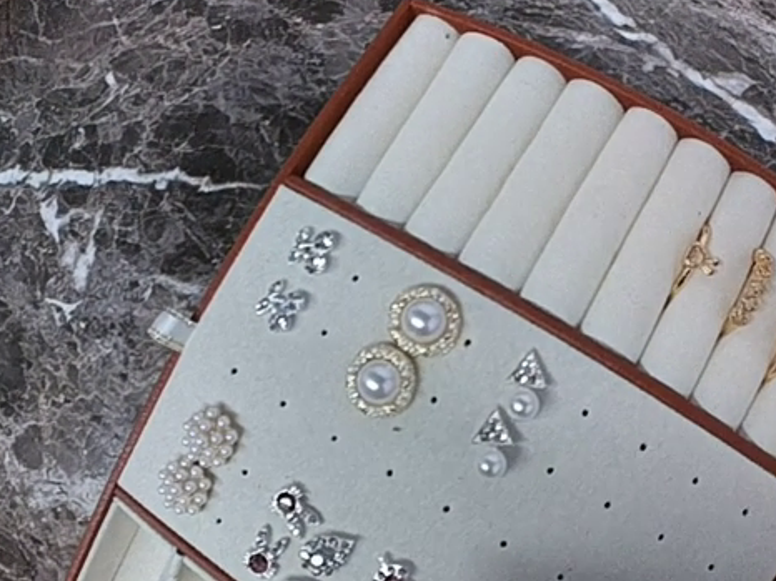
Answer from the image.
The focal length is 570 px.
grip width for the jewelry @ (425,313)	16 millimetres
Distance (the jewelry @ (425,313), the sparkly silvery stud @ (325,553))	57 millimetres
